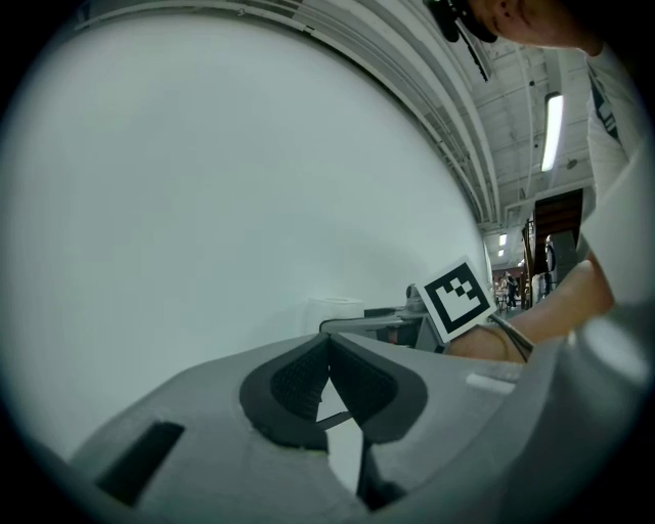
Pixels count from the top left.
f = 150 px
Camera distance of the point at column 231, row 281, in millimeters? 204 millimeters from the camera.
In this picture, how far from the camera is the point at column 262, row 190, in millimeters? It's 246 millimeters away.
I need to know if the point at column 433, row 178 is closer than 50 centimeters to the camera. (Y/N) N
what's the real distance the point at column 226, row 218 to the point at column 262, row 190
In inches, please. Best guess: 3.1 inches.
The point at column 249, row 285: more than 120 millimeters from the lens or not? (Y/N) Y
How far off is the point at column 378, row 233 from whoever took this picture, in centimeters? 40.1 centimeters from the camera.
